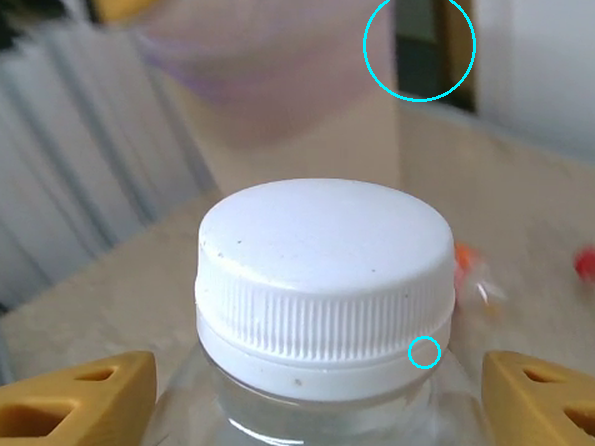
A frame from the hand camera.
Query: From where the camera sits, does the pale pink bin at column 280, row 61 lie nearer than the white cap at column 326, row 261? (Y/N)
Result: N
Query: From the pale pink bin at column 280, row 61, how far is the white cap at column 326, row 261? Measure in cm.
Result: 35.8 centimeters
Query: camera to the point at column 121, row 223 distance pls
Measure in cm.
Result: 82.3 centimeters
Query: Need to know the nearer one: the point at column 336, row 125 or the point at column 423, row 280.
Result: the point at column 423, row 280
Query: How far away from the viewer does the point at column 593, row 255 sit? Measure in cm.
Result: 48.1 centimeters
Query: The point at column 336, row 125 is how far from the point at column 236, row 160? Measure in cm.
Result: 10.3 centimeters
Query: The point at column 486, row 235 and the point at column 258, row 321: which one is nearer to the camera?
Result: the point at column 258, row 321
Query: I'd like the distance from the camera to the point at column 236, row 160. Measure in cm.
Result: 45.0 centimeters
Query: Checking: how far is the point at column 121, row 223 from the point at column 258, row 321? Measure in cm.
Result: 81.1 centimeters
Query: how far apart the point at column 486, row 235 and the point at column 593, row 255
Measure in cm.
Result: 12.7 centimeters
